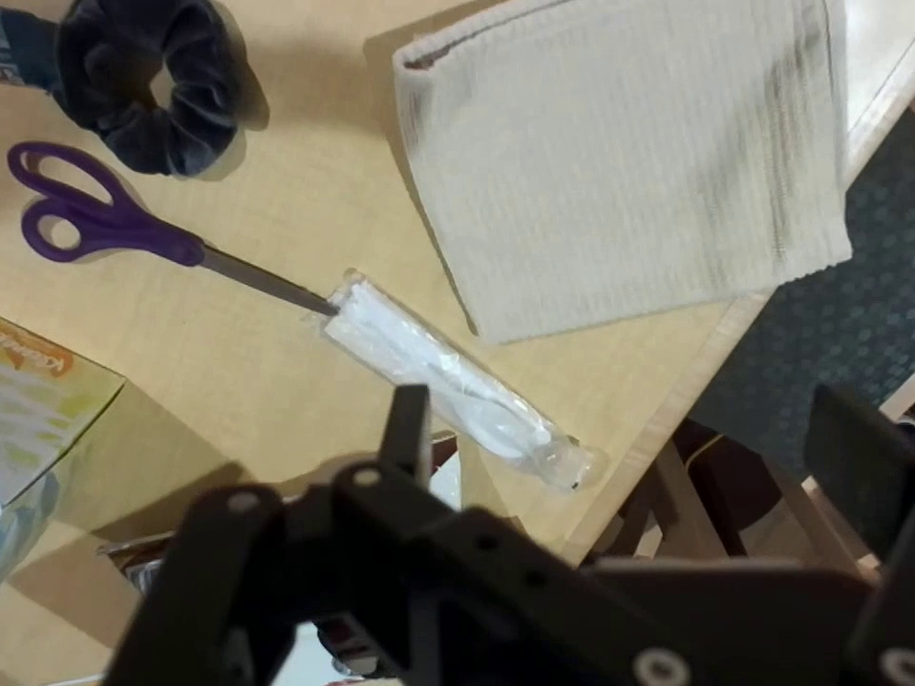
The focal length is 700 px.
What size is the wrapped plastic utensil along its longest edge in cm? A rough figure will do. Format: JSON Answer: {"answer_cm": 21}
Camera-to-towel range in cm? A rough figure will do. Format: JSON Answer: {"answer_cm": 39}
For the log: distance between the dark scrunchie located at [150, 78] and the towel located at [630, 170] in cm? A rough figure will do. Format: JSON Answer: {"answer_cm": 27}
